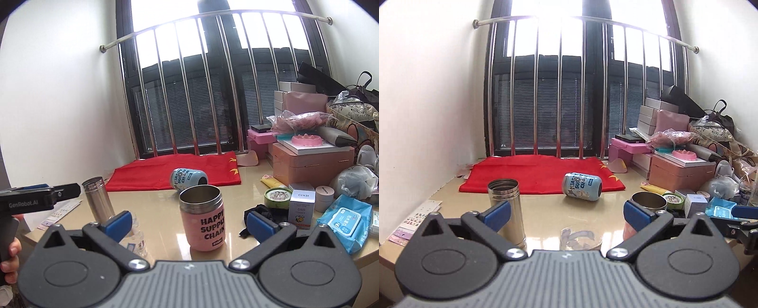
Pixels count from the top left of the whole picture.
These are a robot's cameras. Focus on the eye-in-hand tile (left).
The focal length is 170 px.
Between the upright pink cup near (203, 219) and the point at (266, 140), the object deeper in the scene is the point at (266, 140).
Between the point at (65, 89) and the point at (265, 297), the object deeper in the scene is the point at (65, 89).
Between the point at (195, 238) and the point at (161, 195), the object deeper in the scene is the point at (161, 195).
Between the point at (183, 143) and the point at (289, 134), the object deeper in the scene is the point at (183, 143).
